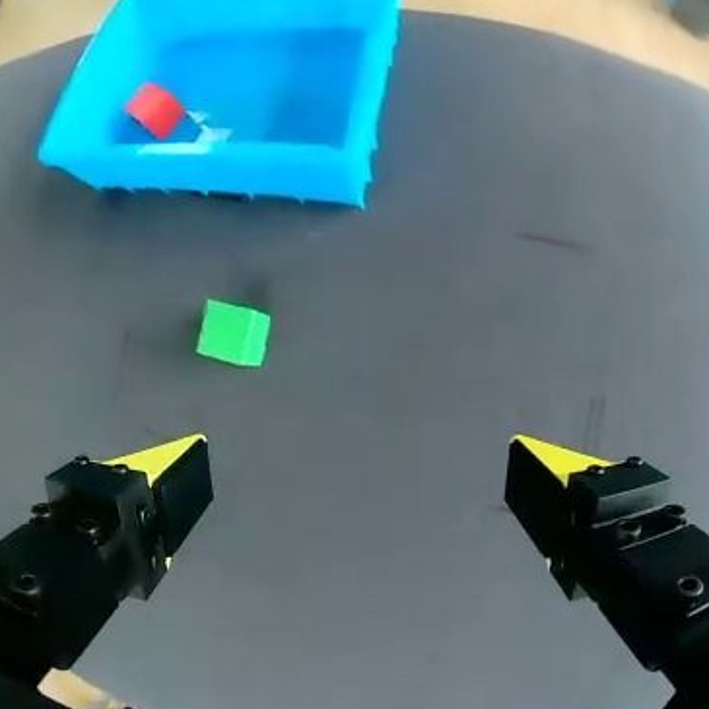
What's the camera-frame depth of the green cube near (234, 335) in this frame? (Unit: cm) 21.1 cm
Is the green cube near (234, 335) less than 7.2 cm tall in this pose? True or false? true
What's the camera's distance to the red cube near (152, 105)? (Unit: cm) 24.0 cm
